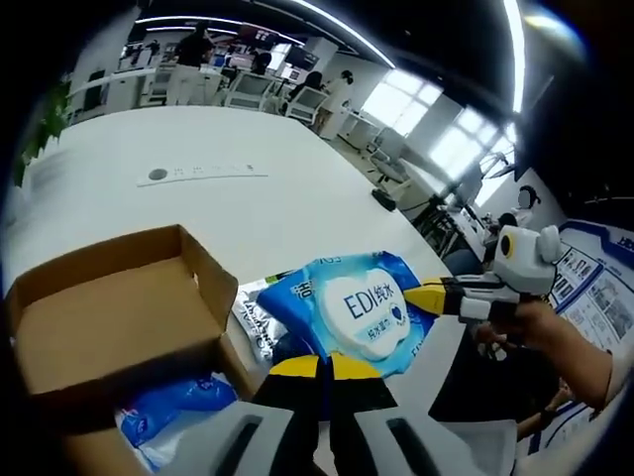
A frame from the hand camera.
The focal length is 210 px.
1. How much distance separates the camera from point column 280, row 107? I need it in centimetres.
Its depth is about 223.8 centimetres.
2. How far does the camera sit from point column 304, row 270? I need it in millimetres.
Its depth is about 137 millimetres.
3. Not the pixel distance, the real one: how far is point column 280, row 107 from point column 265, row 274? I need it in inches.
Somewhere around 114.4 inches.
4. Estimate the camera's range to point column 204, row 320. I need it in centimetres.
Looks like 12.7 centimetres.
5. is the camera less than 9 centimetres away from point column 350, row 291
nope
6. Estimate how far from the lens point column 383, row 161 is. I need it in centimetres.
About 245.0 centimetres from the camera.
